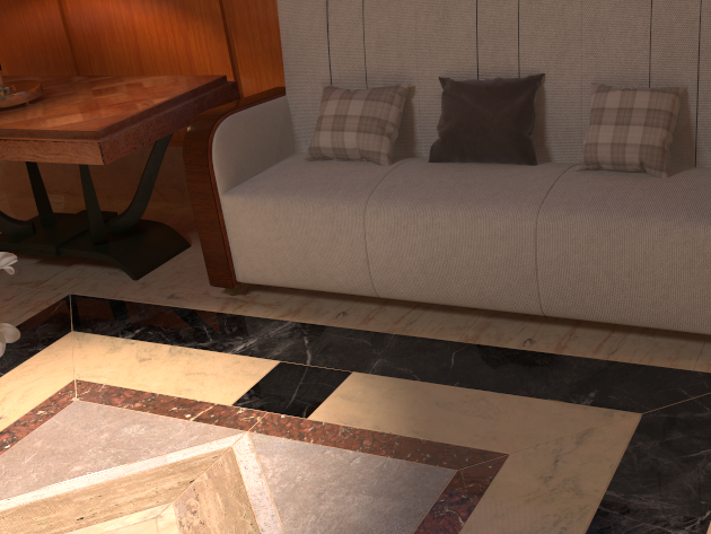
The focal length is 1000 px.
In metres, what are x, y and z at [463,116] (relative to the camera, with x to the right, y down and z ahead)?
(0.32, -0.45, 2.97)

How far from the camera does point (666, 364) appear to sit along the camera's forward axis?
254cm

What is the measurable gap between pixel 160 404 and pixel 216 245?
67cm

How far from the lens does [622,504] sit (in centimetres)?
206

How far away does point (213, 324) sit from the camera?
3.15 metres

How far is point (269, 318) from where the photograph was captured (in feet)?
10.3

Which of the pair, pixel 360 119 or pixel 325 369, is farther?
pixel 360 119

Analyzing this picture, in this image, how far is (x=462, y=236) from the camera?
276 centimetres

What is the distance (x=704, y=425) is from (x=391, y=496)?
75cm

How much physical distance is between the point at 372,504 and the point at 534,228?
0.89 meters

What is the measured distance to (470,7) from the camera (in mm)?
2971

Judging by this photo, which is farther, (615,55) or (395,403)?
(615,55)

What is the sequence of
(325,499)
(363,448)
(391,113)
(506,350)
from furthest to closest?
(391,113)
(506,350)
(363,448)
(325,499)

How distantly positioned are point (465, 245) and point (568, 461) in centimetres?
75

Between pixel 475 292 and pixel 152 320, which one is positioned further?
pixel 152 320

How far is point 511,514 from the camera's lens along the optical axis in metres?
2.08

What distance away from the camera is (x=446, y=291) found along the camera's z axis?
9.38ft

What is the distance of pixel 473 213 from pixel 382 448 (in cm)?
73

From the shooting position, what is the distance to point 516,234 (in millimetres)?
2673

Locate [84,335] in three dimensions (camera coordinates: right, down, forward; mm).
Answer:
(-854, 218, 3215)

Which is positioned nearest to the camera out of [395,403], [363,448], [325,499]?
[325,499]

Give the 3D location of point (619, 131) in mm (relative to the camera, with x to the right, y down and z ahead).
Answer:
(720, -370, 2697)

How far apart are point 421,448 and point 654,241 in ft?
2.58
